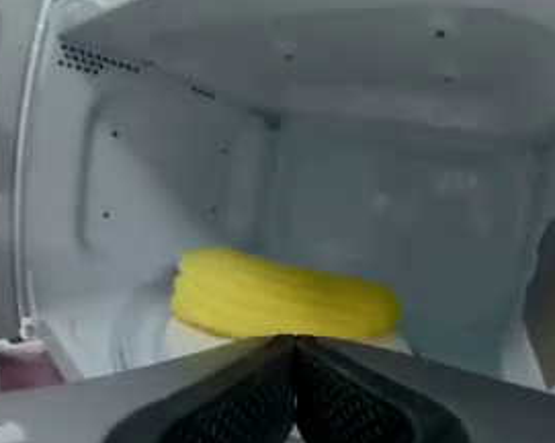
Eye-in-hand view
Checking: how far is pixel (117, 81) from my camera right now? [centimetres] A rough figure will do. Answer in JSON.
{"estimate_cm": 19}

Checking: how far is pixel (396, 396) from my camera right now? [centimetres] A rough figure will do. Answer in JSON.
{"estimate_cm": 7}

Checking: how far is pixel (484, 304) from my camera right now? [centimetres] A rough figure will do. Answer in JSON.
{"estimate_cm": 24}

